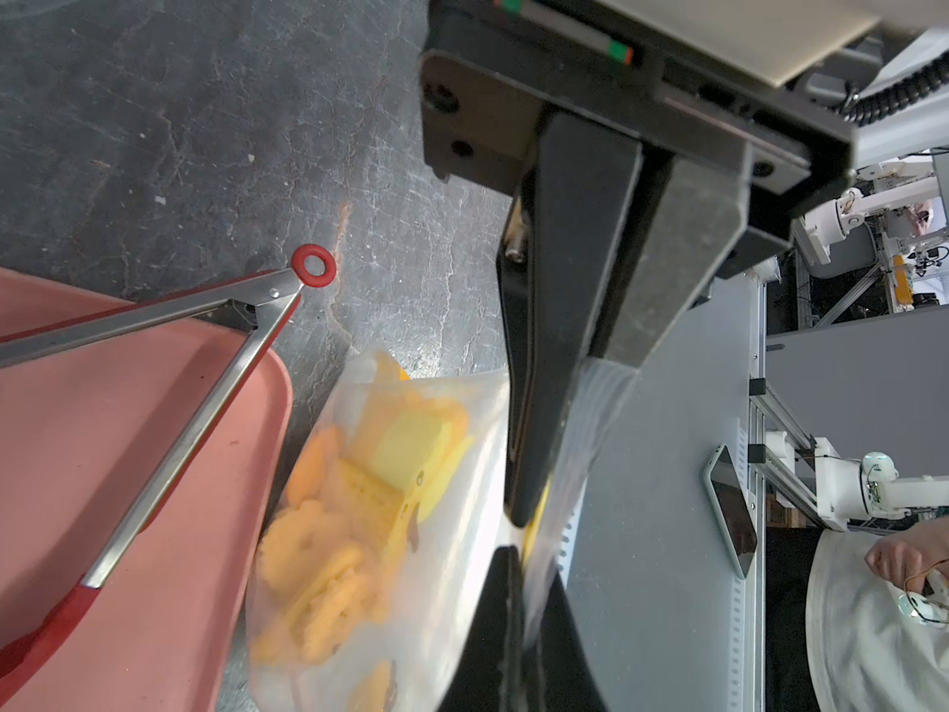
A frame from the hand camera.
Input: Tell me whether the pink tray at column 63, row 426 sits left of the fingers.
Output: Yes
Input: In the approach direction, what's the distance between the fingertips and the pink tray at column 63, row 426?
Output: ~2.9 in
